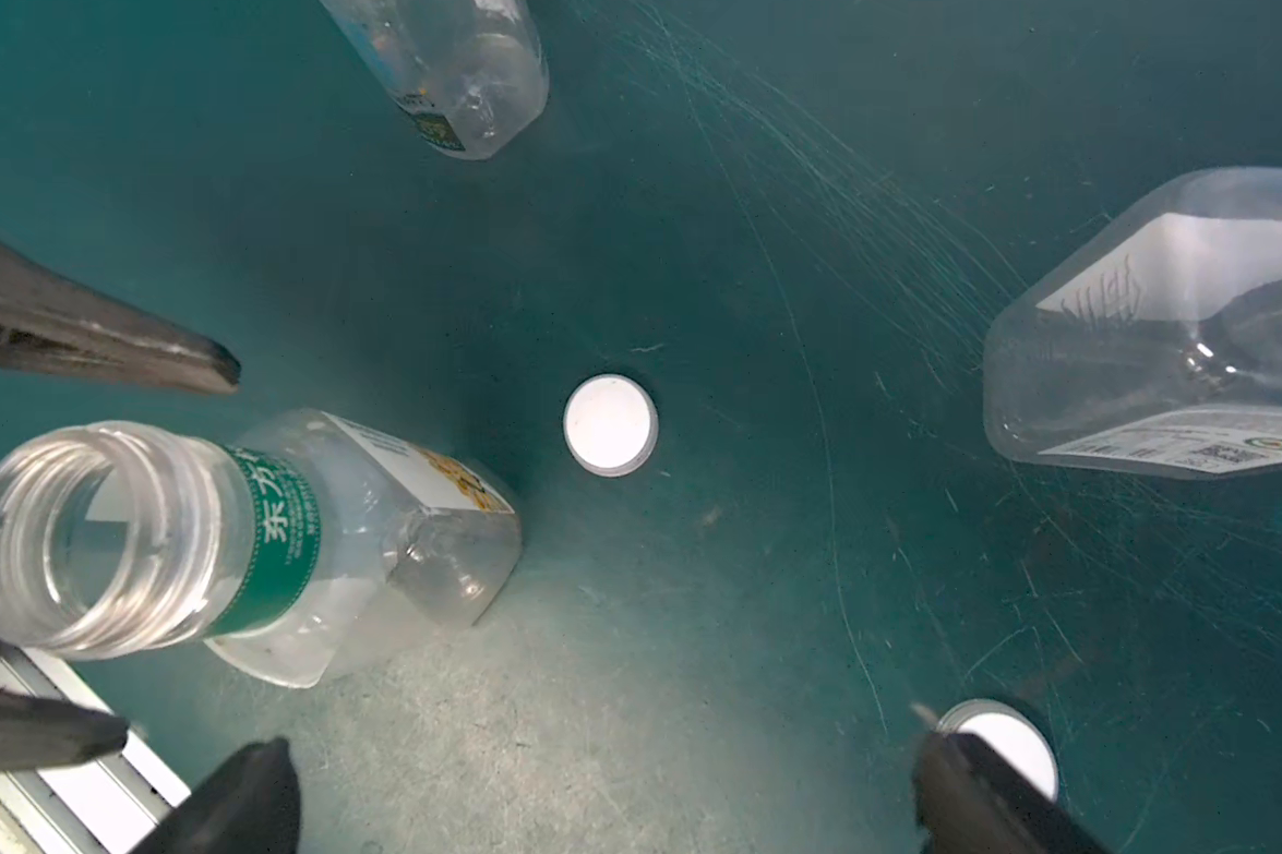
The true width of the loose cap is 4.1 centimetres.
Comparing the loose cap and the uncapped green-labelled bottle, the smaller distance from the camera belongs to the uncapped green-labelled bottle.
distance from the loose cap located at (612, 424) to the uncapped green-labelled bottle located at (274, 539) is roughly 17.4 centimetres
